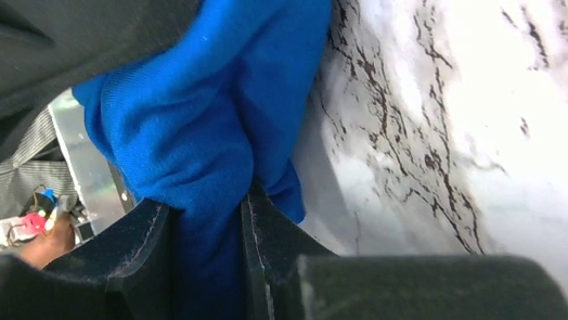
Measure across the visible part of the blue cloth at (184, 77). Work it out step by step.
Real span ≈ 7.0 cm
Opposite edges: (85, 116), (328, 21)
Apparent span = √((328 − 85)² + (116 − 21)²) = 261 px
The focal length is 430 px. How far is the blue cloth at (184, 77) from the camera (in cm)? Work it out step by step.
Distance from the camera = focal length × real span ÷ apparent span = 430 × 7.0 ÷ 261 = 11.5 cm
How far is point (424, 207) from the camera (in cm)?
10.3
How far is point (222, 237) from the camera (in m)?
0.117
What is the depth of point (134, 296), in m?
0.069
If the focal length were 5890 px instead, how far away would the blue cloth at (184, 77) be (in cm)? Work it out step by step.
Distance from the camera = focal length × real span ÷ apparent span = 5890 × 7.0 ÷ 261 = 158.0 cm
